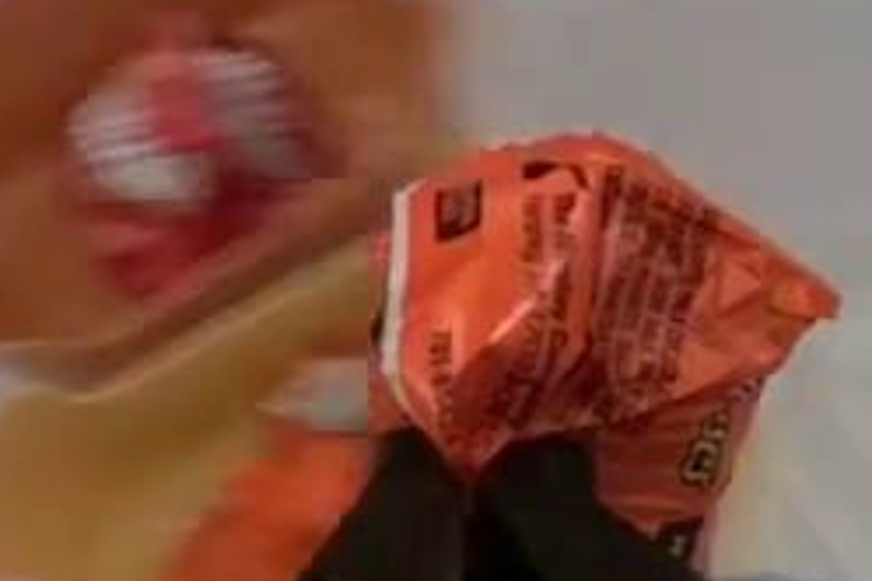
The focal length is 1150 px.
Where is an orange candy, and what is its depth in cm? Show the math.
Position in the image: (597, 334)
Endpoints: (392, 235), (755, 410)
Span in pixels = sqrt((755 - 392)^2 + (410 - 235)^2) = 403 px
Actual span ≈ 3.7 cm
Distance = focal length * actual span / span in pixels = 1150 * 3.7 / 403 = 10.6 cm
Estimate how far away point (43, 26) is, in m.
0.318
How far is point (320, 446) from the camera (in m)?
0.249
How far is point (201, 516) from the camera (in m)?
0.280
